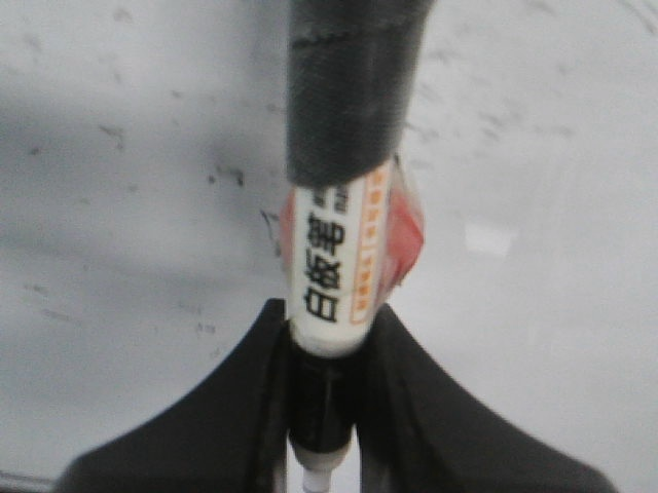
Relative to the camera, the spot at pixel (411,275) is deeper than the spot at pixel (170,31) by 1.7 inches.
As the crow flies, the spot at pixel (411,275) to the spot at pixel (117,421) is 5.7 inches.
By my estimate, the spot at pixel (217,39) is 4.0 inches from the camera.
The depth of the spot at pixel (79,310) is 6.3 inches.
The camera sees the spot at pixel (117,421) at a depth of 8.2 inches.
Seen from the camera, of the spot at pixel (620,347) and the spot at pixel (140,104) the further one is the spot at pixel (620,347).
The Euclidean distance from the spot at pixel (79,310) to the spot at pixel (140,104) measures 3.2 inches.
